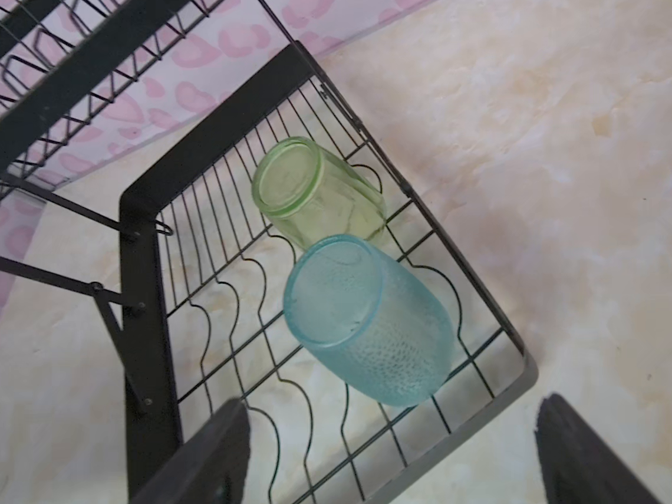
The forward offset of the frosted teal cup at (370,323) from the gripper's fingertips along the gripper's pointing direction is 8.3 centimetres.
The approach-axis offset between the TCP and the yellow-green cup at (316,194) is 19.1 centimetres.
